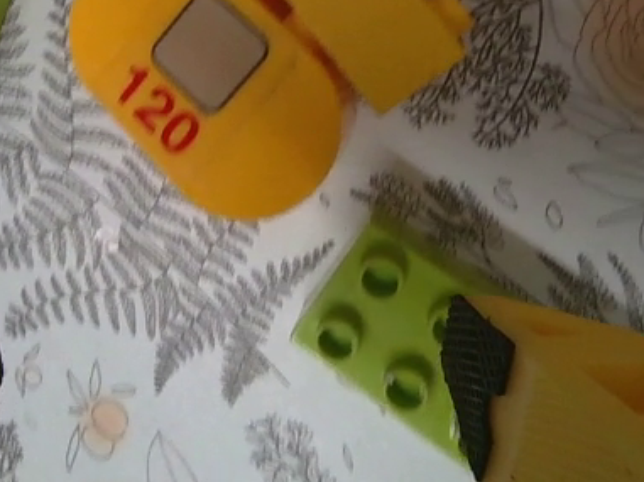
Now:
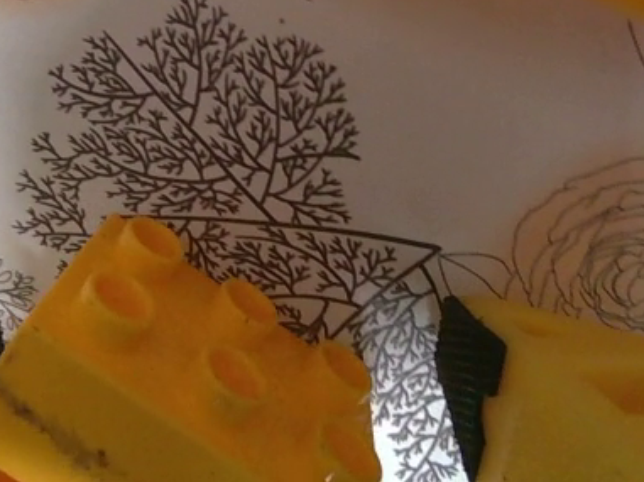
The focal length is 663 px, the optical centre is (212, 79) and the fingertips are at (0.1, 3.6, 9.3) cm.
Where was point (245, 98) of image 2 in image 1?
out of view
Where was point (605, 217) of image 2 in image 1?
out of view
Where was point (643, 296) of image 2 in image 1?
out of view
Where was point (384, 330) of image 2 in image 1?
[496, 22]
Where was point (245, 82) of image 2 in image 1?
out of view
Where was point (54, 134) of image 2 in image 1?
out of view
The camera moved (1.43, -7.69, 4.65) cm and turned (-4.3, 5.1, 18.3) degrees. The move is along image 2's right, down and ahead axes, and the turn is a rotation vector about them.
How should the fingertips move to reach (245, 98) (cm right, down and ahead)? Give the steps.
Match in image 1: out of view, so can't triangulate
Depth by eye ~ 9.5 cm
Right of the camera = (x - centre x) * depth / focal length = (245 - 212) * 9.5 / 663 = 0.5 cm
Down from the camera = (y - centre y) * depth / focal length = (98 - 79) * 9.5 / 663 = 0.3 cm
Offset = (right, down, depth) - fingertips = (0.5, 0.3, 9.5) - (0.1, 3.6, 9.3) = (0.4, -3.3, 0.2) cm
Between the fingers? no
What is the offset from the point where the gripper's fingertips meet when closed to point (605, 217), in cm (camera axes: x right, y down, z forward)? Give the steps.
Match in image 1: out of view, so can't triangulate
Depth by eye ~ 9.0 cm
Right of the camera = (x - centre x) * depth / focal length = (605 - 212) * 9.0 / 663 = 5.3 cm
Down from the camera = (y - centre y) * depth / focal length = (217 - 79) * 9.0 / 663 = 1.9 cm
Offset = (right, down, depth) - fingertips = (5.3, 1.9, 9.0) - (0.1, 3.6, 9.3) = (5.2, -1.7, -0.3) cm
Between the fingers? no
